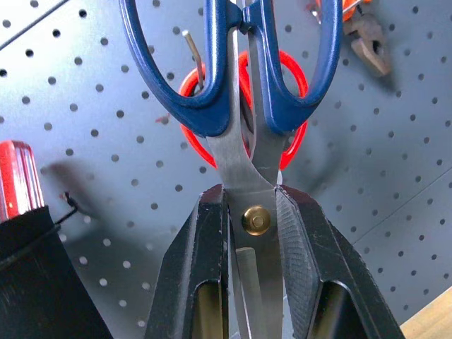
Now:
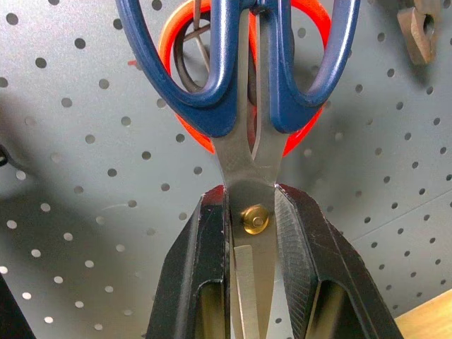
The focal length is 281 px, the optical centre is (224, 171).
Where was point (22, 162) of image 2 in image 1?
[87, 209]
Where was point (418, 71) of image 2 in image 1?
[383, 82]
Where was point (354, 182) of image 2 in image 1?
[354, 181]
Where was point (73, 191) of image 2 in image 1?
[126, 226]
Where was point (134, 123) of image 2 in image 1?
[166, 165]
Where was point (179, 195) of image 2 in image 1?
hidden
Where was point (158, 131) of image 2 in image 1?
[185, 167]
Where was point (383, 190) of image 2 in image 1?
[382, 183]
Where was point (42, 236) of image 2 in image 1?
[107, 266]
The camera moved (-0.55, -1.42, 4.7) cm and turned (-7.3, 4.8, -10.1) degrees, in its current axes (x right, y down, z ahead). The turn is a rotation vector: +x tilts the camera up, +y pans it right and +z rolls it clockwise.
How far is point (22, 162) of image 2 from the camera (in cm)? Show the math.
Match in image 1: (87, 209)
Lens distortion: small
Without the rotation = (87, 209) rotated by (7.3, -4.8, 10.1) degrees = (56, 146)
Shift in x = 56 - 22 = 34 px
Pixels from centre = 56 - 224 = -168 px
Depth = (focal length · move right - pixels from centre · move ahead) / shift = (281 · (-0.55) - (-168) · 4.7) / 34 = (-154.55 - (-789.6)) / 34 = 635.05 / 34 = 18.7 cm
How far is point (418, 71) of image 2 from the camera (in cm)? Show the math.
Match in image 1: (383, 82)
Lens distortion: small
Without the rotation = (383, 82) rotated by (7.3, -4.8, 10.1) degrees = (375, 74)
Shift in x = 375 - 418 = -43 px
Pixels from centre = 375 - 224 = 151 px
Depth = (focal length · move right - pixels from centre · move ahead) / shift = (281 · (-0.55) - 151 · 4.7) / (-43) = (-154.55 - 709.7) / (-43) = -864.25 / (-43) = 20.1 cm
